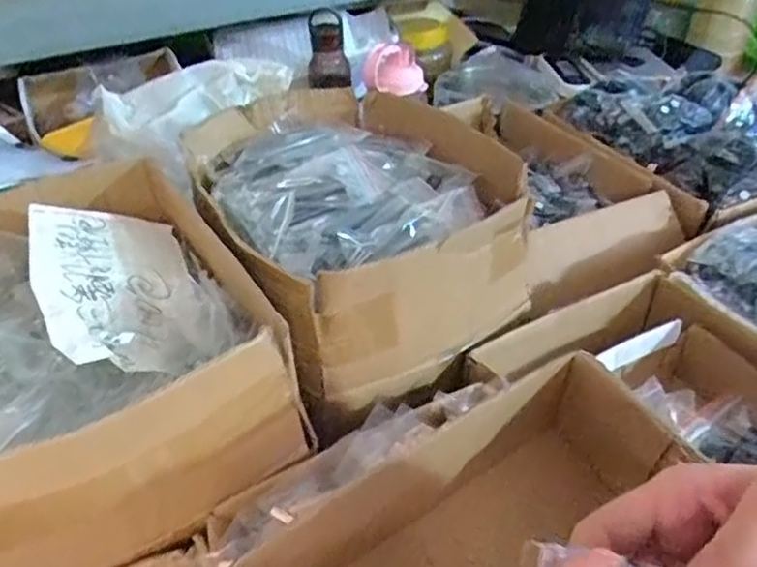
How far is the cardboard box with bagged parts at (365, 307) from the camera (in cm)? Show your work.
Endpoints: (269, 97), (423, 395)
Physical span ≈ 34.6 cm
Span in the image = √((423 - 269)² + (395 - 97)²) = 335 px
Focal length ≈ 650 px
Depth = focal length × physical span / span in the image = 650 × 34.6 / 335 = 67.1 cm
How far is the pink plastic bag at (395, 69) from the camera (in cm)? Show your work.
Endpoints: (363, 71), (423, 71)
Physical span ≈ 9.5 cm
Span in the image = 423 - 363 = 60 px
Depth = focal length × physical span / span in the image = 650 × 9.5 / 60 = 102.9 cm
